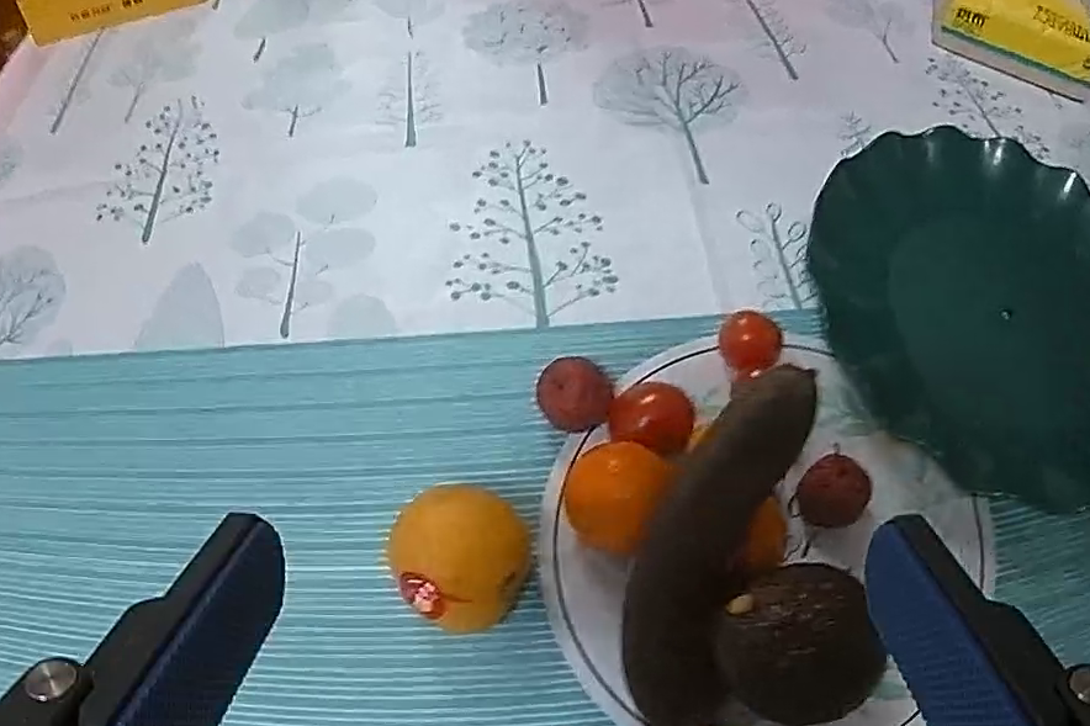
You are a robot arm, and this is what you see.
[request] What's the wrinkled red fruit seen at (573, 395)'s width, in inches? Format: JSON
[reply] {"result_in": 1.3}
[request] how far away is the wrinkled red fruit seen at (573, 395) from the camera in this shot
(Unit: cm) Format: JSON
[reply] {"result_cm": 31.1}
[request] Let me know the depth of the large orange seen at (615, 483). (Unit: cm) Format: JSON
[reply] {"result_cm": 27.5}
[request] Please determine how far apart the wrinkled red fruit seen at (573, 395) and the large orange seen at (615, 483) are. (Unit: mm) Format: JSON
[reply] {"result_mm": 49}
